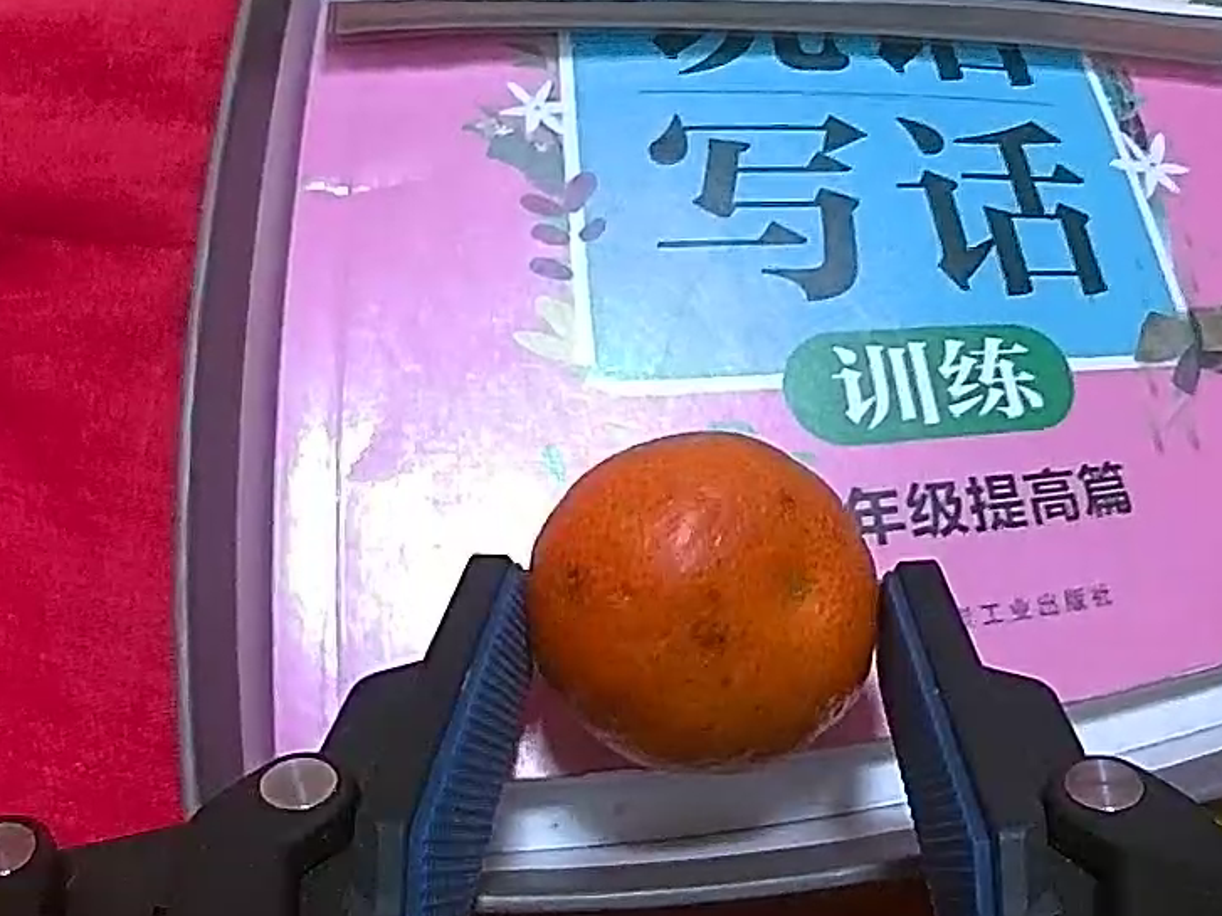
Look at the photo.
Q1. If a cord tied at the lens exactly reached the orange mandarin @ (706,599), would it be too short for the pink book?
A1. Yes

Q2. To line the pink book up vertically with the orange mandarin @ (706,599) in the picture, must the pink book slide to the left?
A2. No

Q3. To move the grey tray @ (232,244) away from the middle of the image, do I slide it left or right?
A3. Left

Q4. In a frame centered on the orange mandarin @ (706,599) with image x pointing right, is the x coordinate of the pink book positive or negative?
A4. Negative

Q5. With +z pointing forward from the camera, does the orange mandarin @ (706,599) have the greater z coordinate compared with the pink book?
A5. No

